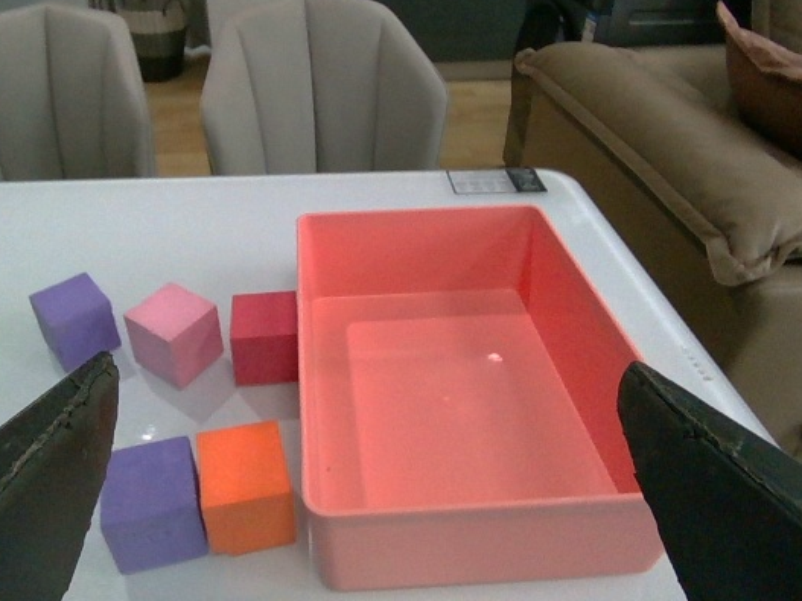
1. check: width of the blue block near 154,528 < 9.6 centimeters? Answer in JSON.
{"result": true}
2. i need the depth for the blue block near 154,528
Use centimeters. Answer in JSON.
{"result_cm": 38.5}
